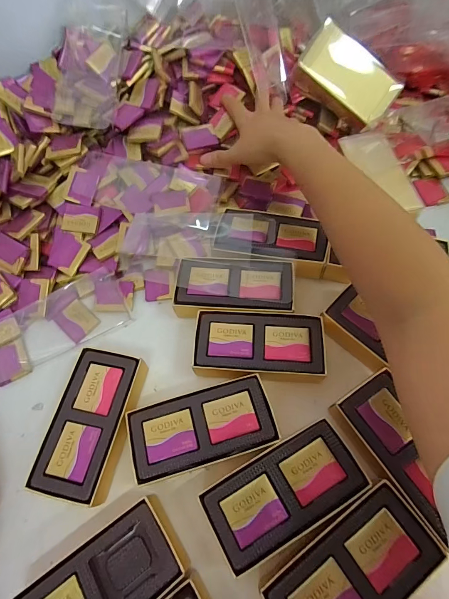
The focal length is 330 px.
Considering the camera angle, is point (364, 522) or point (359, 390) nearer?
point (364, 522)

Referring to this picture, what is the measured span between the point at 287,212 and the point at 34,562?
1.291 ft

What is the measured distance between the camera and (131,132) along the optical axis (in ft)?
1.256

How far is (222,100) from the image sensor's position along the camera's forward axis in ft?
1.326

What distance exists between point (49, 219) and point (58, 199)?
0.086 ft

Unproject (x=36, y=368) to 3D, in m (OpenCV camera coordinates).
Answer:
(-0.185, 0.068, 0.320)

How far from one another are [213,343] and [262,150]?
199 mm

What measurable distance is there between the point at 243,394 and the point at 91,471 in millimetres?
130

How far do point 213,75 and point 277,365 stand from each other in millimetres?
377

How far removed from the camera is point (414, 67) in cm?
43.5

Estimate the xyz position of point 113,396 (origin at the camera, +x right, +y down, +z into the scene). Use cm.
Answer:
(-9.4, 8.2, 27.5)

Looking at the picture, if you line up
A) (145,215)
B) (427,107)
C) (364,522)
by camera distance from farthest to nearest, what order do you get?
(427,107), (145,215), (364,522)

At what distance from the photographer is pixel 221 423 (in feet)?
0.852

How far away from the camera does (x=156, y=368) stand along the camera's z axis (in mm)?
314

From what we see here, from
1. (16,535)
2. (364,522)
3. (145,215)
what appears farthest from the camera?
(145,215)

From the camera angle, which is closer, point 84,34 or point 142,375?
point 142,375

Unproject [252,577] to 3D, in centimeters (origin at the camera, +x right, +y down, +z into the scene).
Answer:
(2.1, 20.6, 24.0)

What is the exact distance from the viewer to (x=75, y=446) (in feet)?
0.847

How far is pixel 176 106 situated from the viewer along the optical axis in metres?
0.400

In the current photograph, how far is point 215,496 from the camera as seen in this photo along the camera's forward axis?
0.237 meters

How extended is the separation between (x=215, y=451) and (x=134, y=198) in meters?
0.279

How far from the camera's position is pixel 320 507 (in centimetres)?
23.0
